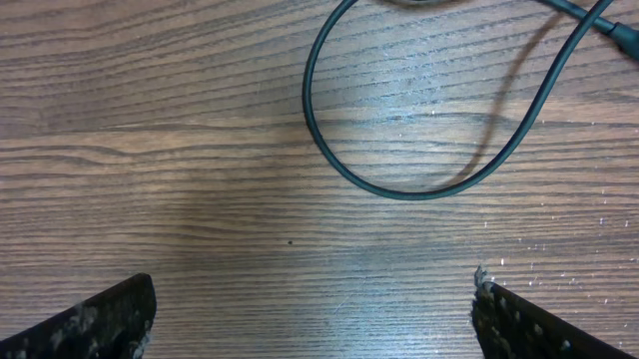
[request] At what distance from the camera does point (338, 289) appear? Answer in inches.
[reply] Close to 7.0 inches.
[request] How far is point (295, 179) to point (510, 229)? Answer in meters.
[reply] Somewhere around 0.116 meters.
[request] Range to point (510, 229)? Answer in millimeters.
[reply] About 168 millimeters from the camera.
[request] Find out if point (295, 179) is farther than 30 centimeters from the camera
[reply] no
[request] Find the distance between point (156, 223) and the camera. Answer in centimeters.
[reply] It's 17.5 centimeters away.
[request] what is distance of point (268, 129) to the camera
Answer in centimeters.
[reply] I'd estimate 16.6 centimeters.
